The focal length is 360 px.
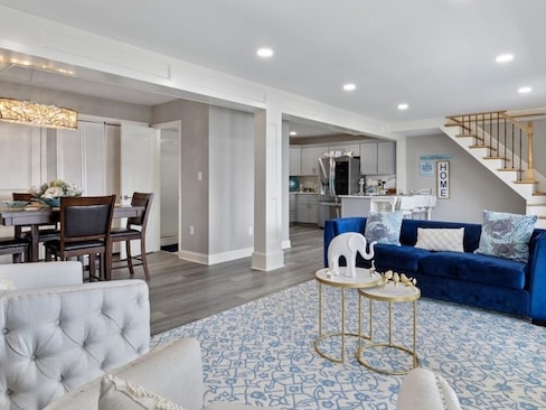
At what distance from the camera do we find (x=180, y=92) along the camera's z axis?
400 cm

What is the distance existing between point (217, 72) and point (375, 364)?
3.44 meters

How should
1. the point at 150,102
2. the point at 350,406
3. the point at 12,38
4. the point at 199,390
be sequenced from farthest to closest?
the point at 150,102
the point at 12,38
the point at 350,406
the point at 199,390

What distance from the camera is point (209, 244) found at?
5.36 m

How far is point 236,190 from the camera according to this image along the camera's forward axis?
5.80 metres

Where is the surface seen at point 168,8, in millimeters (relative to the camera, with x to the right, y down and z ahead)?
(-789, -1489, 2742)

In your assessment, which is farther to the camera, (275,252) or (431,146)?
(431,146)

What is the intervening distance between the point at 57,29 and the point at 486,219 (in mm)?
4237

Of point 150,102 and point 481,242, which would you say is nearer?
point 481,242

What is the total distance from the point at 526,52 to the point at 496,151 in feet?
13.0

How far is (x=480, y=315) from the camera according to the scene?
319 cm

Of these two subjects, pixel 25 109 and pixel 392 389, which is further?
pixel 25 109

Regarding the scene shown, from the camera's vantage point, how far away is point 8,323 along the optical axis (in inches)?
49.4

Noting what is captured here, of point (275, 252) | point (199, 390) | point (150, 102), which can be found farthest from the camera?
point (150, 102)

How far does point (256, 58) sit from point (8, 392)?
3.41 m

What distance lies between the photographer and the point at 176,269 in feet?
16.5

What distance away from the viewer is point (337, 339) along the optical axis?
2741 mm

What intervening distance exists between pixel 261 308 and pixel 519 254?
2.43 metres

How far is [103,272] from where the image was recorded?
4.07 metres

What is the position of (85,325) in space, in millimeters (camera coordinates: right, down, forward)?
(-696, 446, 1402)

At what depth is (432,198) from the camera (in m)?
7.73

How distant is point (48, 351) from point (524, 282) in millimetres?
3365

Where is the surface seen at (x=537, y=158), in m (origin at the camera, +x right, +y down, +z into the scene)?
(5.07, -0.89, 6.71)
